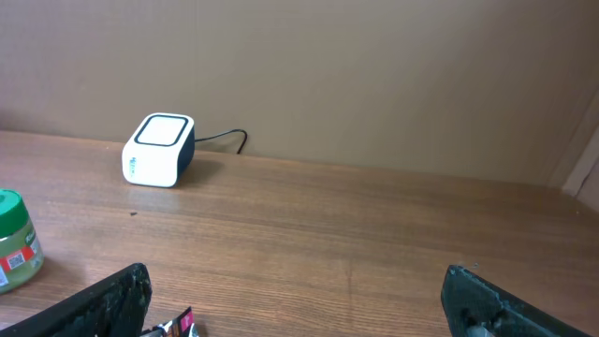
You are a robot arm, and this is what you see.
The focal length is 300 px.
> What's the depth to the surface at (544, 128)?
[a] 27 centimetres
[b] 128 centimetres
[c] 59 centimetres
[d] 279 centimetres
[c] 59 centimetres
> Estimate how far from the lens the surface at (400, 186) is.
[a] 27 centimetres
[b] 57 centimetres
[b] 57 centimetres
> Depth estimate for the surface at (22, 166), please.
[a] 381 centimetres
[b] 52 centimetres
[c] 100 centimetres
[d] 195 centimetres
[b] 52 centimetres
> Let me know the depth of the surface at (280, 198).
[a] 49 centimetres
[b] 34 centimetres
[c] 71 centimetres
[d] 24 centimetres
[a] 49 centimetres
> Where along the depth axis is the surface at (562, 264), counting from the camera?
[a] 41 centimetres
[b] 61 centimetres
[a] 41 centimetres
